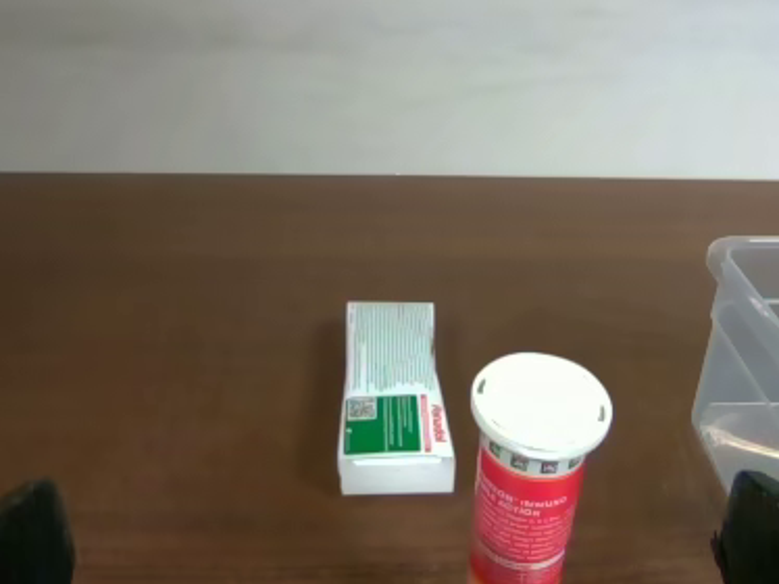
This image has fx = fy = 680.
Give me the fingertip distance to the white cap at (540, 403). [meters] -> 0.075 meters
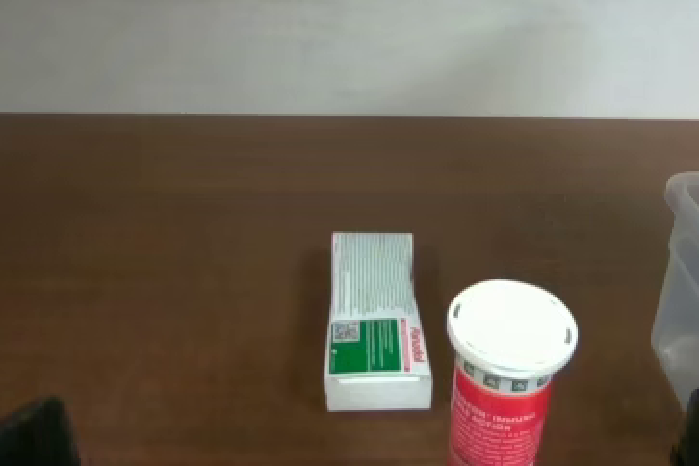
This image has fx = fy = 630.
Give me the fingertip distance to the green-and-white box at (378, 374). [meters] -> 0.204 meters
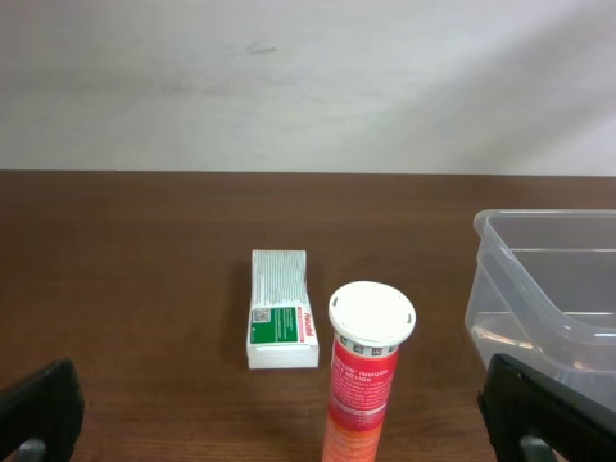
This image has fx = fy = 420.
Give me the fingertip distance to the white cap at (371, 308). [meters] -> 0.077 meters
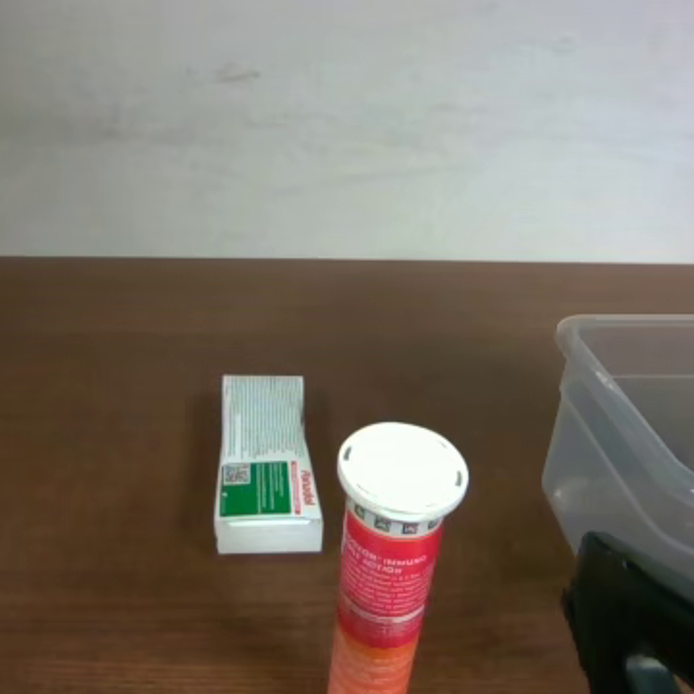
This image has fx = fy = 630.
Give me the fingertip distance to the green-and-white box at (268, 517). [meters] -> 0.204 meters
